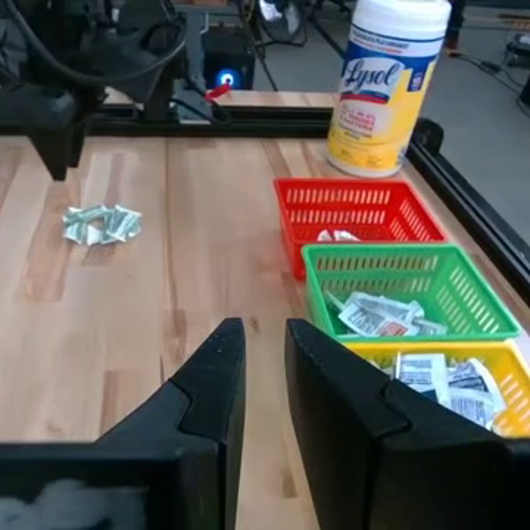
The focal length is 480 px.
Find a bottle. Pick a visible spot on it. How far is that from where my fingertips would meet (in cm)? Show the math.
Where the fingertips would meet: at (278, 347), depth ≈ 10.9 cm
Bottle: at (398, 27), depth ≈ 52.7 cm
Ahead = object depth - fingertip depth = 52.7 - 10.9 = 41.8 cm
Right of the fingertips ≈ 17.4 cm
Down from the fingertips ≈ -28.3 cm
Distance = sqrt(ahead^2 + right^2 + down^2) = sqrt(41.8^2 + 17.4^2 + (-28.3)^2) = 53.4 cm
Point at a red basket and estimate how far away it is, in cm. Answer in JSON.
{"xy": [374, 208], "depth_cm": 54.4}
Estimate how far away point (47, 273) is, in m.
0.458
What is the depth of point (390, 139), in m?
0.609
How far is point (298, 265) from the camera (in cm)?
46.7
